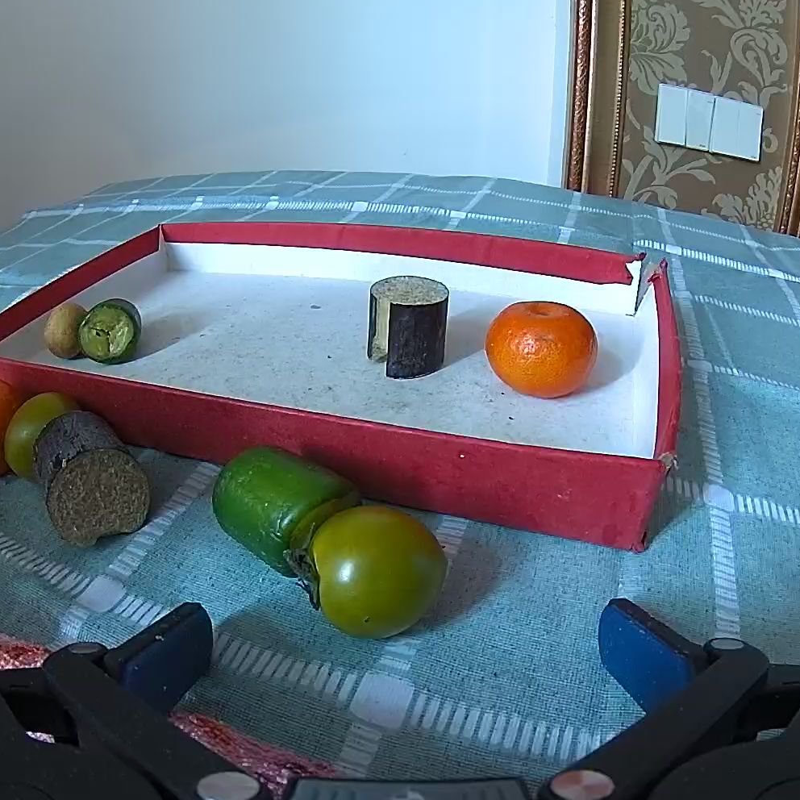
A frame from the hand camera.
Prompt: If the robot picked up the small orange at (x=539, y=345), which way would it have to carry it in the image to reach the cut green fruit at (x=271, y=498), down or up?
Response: Down.

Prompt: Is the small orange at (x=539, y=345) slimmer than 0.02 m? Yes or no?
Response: No.

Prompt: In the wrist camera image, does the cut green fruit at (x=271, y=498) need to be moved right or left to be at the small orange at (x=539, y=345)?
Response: Right.

